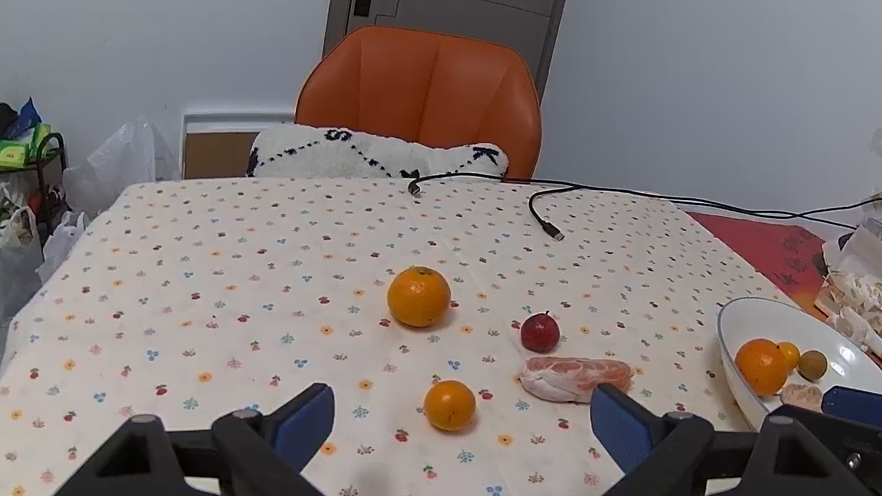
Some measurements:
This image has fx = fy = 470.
In a mirror-image copy of this photo, is the small orange at (450, 402) to the right or left of the small brownish-green round fruit at (811, 365)? -> right
If the small brownish-green round fruit at (811, 365) got shoved toward the small orange at (450, 402), would it move to the right from the camera's view? -> no
